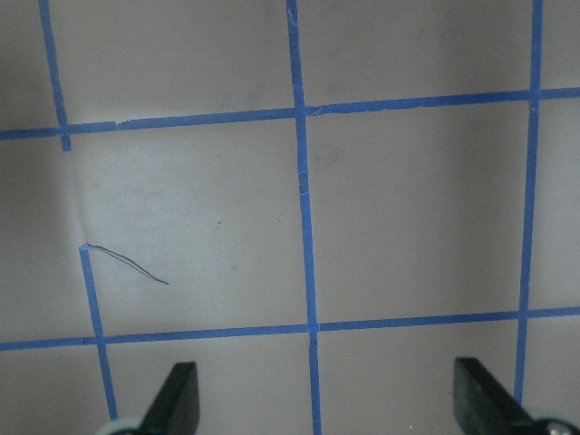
How big is the depth gap between pixel 202,373 and pixel 466,22?
8.6 cm.

Between pixel 365,385 and pixel 466,22, how far is it?
41.0 cm.

Tell me how far into the scene pixel 527,244 sits, measured from the camera.
46.1 cm.

Give me the direct distance from pixel 202,373 to pixel 250,123.
29.6 cm.

how far is it pixel 196,341 to pixel 546,221
41.3 cm.

From this vantage point, how far off is pixel 546,221?
45.5 cm.

From where this photo was taken, how far away is pixel 365,385?
50.0 cm.

Does pixel 250,123 sit beyond the 80 cm mark from the camera?
Nope.

